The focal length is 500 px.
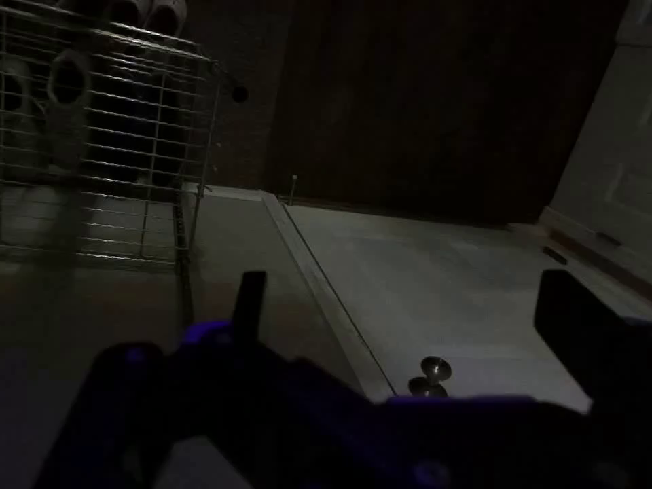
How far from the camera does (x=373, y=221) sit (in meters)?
1.748

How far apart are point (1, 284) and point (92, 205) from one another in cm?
44.3

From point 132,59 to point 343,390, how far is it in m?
1.212

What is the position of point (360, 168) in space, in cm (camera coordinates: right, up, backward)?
(12.1, 27.1, -177.2)

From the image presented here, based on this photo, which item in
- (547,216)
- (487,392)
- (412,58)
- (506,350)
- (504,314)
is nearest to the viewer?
(487,392)

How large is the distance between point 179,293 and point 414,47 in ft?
3.747

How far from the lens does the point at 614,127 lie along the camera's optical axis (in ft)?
6.024

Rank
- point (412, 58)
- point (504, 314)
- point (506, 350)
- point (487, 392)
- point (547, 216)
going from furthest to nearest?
point (547, 216) → point (412, 58) → point (504, 314) → point (506, 350) → point (487, 392)

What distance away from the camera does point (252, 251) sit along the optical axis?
4.095 ft

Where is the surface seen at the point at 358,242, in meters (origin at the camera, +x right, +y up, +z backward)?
(0.099, 0.005, -1.514)

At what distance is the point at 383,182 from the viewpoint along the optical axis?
5.995 feet

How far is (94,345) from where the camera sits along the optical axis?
0.780 metres

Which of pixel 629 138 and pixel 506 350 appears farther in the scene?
pixel 629 138

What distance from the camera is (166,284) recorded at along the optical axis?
1.006 m

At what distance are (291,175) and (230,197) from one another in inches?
9.17

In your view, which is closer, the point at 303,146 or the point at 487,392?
the point at 487,392

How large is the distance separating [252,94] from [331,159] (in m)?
0.353

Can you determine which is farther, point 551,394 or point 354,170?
point 354,170

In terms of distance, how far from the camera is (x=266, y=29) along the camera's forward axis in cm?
146.6

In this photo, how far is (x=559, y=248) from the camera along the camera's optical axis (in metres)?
1.986

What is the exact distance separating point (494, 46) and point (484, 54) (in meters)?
0.040

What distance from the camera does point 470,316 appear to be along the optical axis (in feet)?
4.014

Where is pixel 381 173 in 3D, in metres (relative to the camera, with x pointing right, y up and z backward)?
(0.199, 0.257, -1.808)
